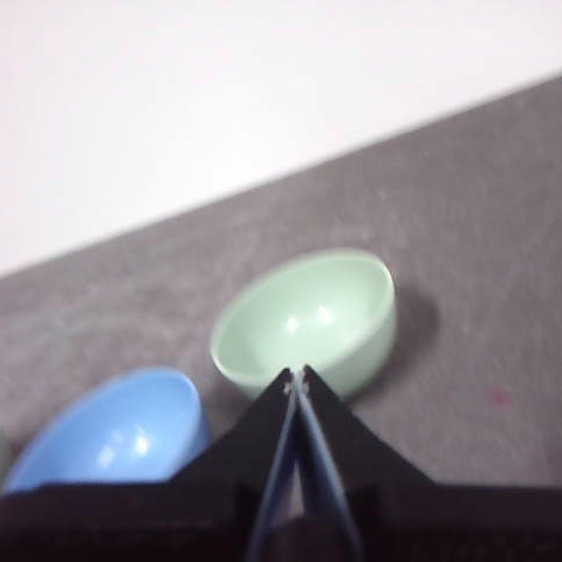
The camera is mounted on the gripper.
Suppose the image were accidentally flipped top-to-bottom. On which side of centre would the blue bowl at (136, 427) then be, right or left?
left
Compared with panning left, does panning the camera right carry more or less chance of the blue bowl at (136, 427) blocking the middle of the view?
less
